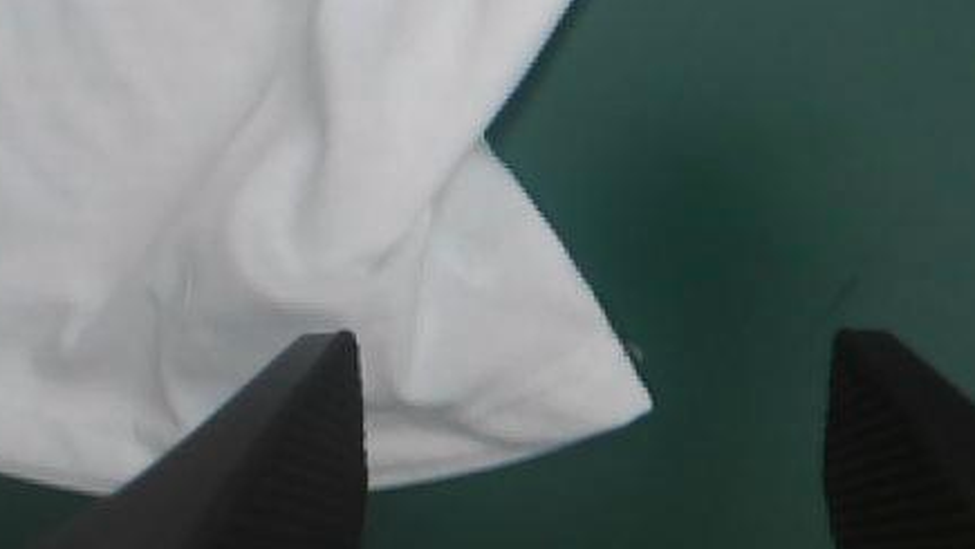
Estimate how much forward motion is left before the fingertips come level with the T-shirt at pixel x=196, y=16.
18.3 centimeters

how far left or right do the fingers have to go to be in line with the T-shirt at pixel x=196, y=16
10.3 centimeters to the left

